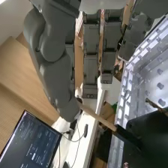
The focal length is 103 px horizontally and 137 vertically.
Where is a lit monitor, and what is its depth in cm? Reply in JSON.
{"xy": [30, 140], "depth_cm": 72.8}
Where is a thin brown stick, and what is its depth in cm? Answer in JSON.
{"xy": [157, 106], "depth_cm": 8.8}
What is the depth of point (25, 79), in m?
2.336
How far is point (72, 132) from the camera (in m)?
0.846
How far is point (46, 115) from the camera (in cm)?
222.3
